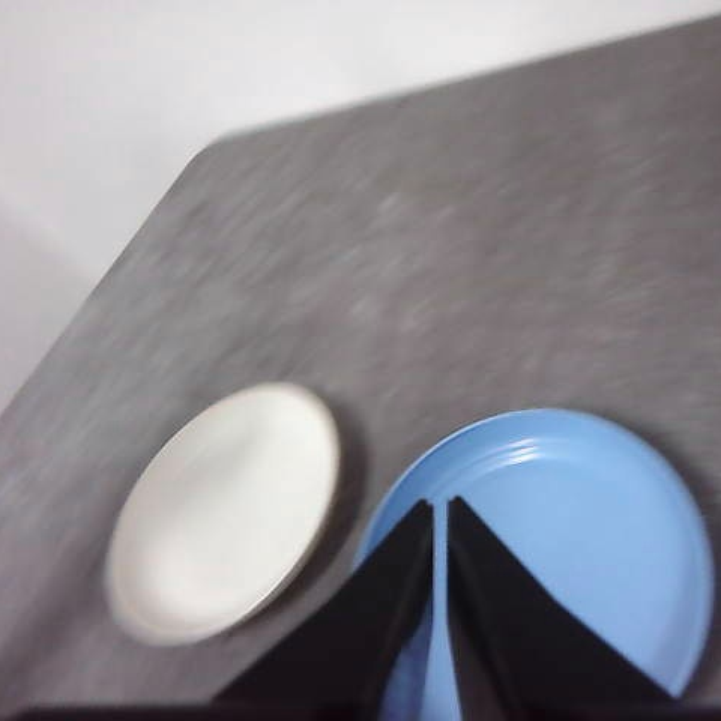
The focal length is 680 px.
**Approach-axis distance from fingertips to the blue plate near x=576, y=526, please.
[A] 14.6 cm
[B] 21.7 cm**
B

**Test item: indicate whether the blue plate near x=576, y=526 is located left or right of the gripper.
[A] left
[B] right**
B

